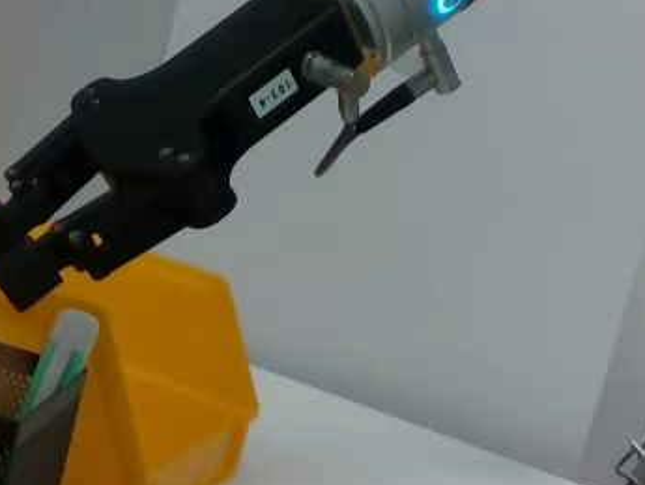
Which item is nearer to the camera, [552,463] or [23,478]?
[23,478]

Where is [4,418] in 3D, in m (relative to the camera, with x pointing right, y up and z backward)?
(-0.095, -0.053, -0.335)

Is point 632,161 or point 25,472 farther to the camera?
point 632,161

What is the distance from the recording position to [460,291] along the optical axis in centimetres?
89.4

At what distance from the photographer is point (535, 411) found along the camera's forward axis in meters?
0.891

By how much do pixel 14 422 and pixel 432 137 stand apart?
59.6 cm

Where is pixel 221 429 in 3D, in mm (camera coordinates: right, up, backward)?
(-48, -89, -545)

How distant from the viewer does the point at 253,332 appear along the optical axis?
0.934 metres

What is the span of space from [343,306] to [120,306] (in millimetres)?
346

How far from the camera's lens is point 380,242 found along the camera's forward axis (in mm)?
904

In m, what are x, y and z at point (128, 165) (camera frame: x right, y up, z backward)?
(-0.070, 0.027, -0.403)

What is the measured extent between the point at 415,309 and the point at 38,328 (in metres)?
0.478

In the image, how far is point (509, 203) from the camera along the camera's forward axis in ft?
2.890

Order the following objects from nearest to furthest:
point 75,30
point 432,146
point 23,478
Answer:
point 23,478, point 75,30, point 432,146

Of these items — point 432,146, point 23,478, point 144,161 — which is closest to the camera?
point 23,478

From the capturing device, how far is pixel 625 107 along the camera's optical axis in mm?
858

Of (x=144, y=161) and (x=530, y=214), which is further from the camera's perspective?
(x=530, y=214)

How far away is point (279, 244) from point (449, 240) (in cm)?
13.5

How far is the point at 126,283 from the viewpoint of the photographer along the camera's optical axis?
23.22 inches

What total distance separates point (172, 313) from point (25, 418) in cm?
24.6

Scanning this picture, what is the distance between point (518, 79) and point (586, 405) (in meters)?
0.248

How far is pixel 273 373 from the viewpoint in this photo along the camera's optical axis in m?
0.930

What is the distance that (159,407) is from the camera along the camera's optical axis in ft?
1.918
